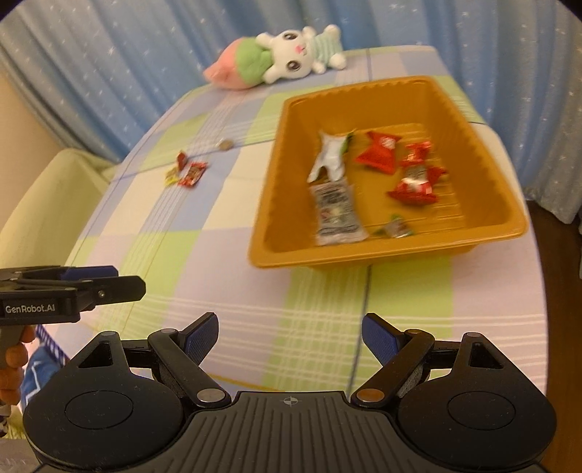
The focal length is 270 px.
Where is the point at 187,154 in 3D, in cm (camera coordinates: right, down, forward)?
(-20.2, -19.3, 48.9)

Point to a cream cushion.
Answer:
[47,195]

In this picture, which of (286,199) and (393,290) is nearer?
(393,290)

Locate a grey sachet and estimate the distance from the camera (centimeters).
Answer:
(334, 211), 26.0 centimeters

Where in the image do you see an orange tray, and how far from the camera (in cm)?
[508,204], 15.1 cm

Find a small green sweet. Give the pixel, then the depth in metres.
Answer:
(396, 226), 0.234 metres

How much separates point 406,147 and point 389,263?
0.166 metres

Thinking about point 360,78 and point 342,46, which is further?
point 342,46

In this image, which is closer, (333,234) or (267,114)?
(333,234)

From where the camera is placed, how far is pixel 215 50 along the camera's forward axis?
27.14 inches

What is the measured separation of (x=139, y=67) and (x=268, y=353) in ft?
3.619

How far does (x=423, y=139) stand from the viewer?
11.95 inches

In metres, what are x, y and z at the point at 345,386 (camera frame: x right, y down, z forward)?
(0.044, 0.105, 0.193)

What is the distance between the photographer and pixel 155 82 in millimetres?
824

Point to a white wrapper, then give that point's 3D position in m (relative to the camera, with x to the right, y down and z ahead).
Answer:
[329, 154], at (0.046, -0.115, 0.306)

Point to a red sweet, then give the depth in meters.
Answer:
(192, 173), 0.419 meters

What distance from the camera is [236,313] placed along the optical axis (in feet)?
0.866

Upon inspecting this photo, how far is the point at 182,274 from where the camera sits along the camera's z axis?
0.319m

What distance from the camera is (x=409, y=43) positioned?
520mm

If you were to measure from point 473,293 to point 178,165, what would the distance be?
0.490 meters

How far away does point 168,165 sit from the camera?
0.497m

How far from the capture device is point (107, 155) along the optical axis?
1201 millimetres

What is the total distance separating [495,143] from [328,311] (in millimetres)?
307
